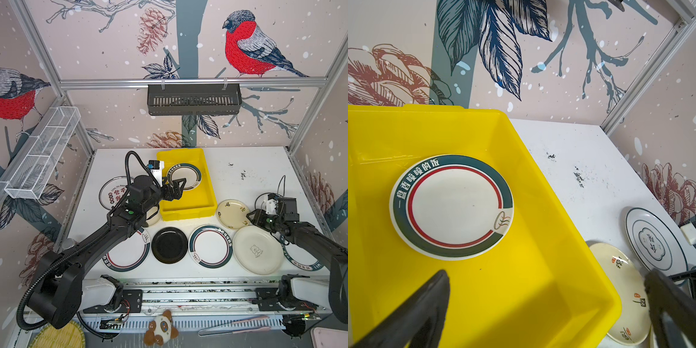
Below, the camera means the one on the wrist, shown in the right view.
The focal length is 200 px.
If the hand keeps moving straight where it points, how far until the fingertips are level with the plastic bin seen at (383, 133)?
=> The plastic bin seen at (383, 133): 22.4 cm.
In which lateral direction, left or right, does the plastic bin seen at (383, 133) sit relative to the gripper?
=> My answer: left.
